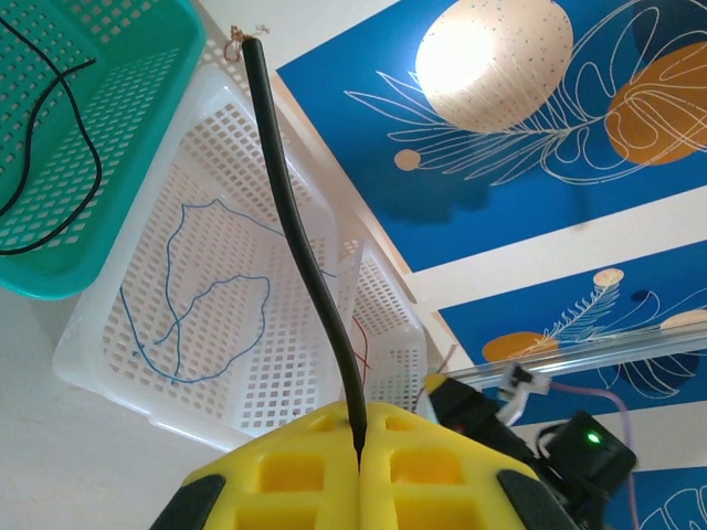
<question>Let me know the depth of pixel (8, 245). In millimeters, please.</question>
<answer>282 millimeters</answer>
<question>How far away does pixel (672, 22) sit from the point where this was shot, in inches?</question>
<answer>17.9 inches</answer>
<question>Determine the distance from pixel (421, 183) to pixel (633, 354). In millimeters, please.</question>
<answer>627 millimeters</answer>
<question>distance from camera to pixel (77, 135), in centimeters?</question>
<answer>35.8 centimeters</answer>
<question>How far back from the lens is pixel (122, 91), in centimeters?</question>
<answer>39.2 centimeters</answer>
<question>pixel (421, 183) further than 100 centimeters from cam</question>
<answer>No</answer>
